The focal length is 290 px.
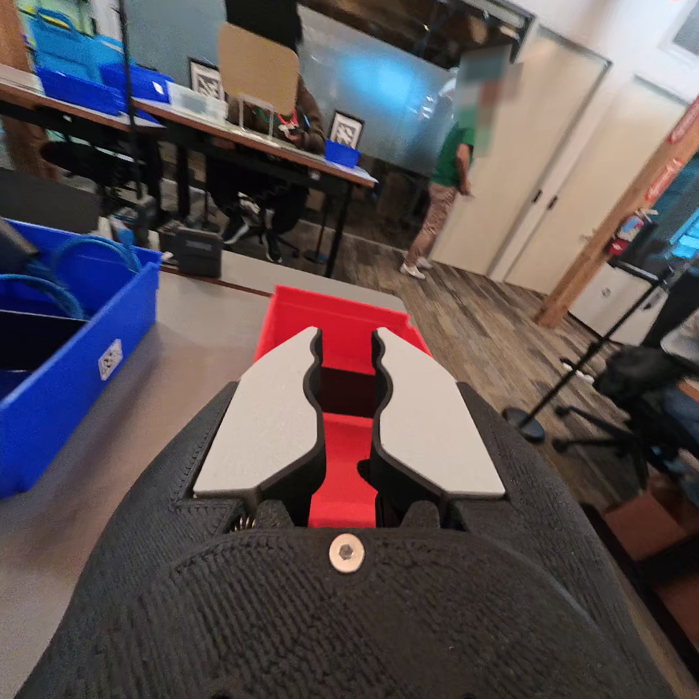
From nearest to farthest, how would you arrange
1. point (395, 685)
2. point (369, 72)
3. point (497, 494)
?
1. point (395, 685)
2. point (497, 494)
3. point (369, 72)

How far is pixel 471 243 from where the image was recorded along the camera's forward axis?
4077 millimetres

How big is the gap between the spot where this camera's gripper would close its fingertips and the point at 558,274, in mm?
5359

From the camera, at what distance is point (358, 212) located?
3.80 m

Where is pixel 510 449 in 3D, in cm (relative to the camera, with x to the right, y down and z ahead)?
(4.0, 2.5, 7.2)

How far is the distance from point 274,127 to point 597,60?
3.64 meters

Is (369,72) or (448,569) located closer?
(448,569)

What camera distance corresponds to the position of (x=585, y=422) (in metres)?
1.92

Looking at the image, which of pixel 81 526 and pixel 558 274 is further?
pixel 558 274

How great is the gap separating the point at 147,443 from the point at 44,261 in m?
0.29

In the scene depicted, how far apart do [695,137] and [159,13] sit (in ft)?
15.39

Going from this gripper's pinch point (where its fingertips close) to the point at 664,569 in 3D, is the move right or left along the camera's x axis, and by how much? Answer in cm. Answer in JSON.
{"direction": "right", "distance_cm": 112.3}

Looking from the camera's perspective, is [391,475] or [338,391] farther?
[338,391]

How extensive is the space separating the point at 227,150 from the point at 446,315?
81.81 inches

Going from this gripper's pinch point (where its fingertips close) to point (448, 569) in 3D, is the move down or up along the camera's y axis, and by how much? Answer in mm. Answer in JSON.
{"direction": "down", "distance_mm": 44}

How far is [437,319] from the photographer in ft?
8.48

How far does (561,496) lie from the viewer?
0.06 meters

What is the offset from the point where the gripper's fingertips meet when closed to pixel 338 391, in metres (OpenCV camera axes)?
(-0.013, 0.060, 0.220)

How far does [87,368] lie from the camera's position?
0.27 meters

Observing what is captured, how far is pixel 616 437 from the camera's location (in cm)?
161.6

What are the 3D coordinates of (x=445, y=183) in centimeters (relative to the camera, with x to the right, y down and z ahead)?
(89.1, -154.6, 273.4)

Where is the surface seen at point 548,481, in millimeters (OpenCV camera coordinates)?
(45, 29, 65)

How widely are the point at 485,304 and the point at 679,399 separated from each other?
7.213ft

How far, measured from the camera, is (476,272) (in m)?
4.34

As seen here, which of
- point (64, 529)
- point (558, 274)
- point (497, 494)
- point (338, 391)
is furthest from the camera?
point (558, 274)

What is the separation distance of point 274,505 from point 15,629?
0.26 meters

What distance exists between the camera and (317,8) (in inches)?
108.55
